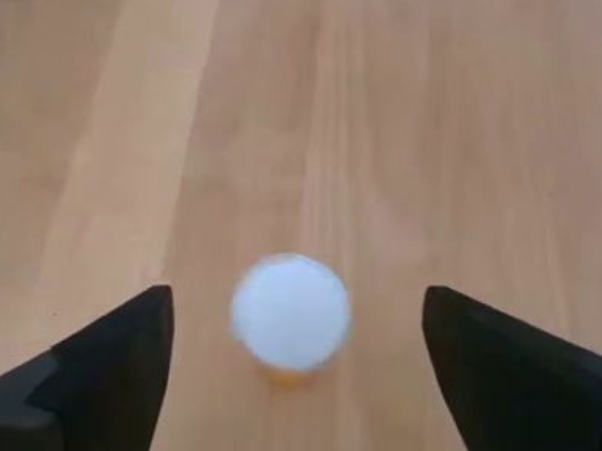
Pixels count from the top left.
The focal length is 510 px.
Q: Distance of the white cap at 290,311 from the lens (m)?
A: 0.111 m.
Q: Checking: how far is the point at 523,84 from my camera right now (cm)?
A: 21.4 cm.
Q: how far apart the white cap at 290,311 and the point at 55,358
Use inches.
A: 2.1 in.
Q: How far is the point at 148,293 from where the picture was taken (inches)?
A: 3.9 in.
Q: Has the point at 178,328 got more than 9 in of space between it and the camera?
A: No.
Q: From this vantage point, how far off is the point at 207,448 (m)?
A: 0.155 m.
